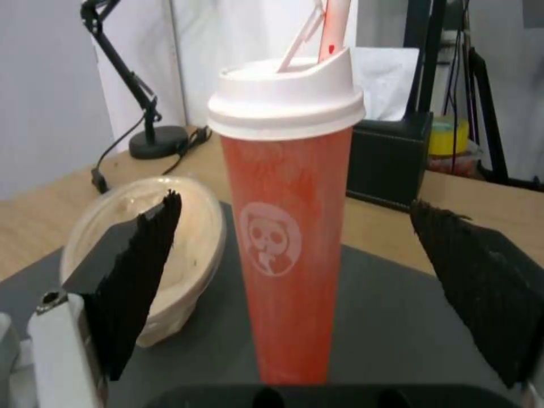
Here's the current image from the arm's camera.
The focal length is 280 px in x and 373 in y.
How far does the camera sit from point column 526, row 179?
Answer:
222.2 cm
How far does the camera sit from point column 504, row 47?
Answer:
209.1 cm
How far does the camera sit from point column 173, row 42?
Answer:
81.1 cm
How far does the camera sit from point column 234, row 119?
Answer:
12.8 cm
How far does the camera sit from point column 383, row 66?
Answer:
45.5 cm
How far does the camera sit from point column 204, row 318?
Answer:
27.3 cm
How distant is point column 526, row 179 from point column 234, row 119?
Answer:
296.9 cm
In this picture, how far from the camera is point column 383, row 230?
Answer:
39.4 cm
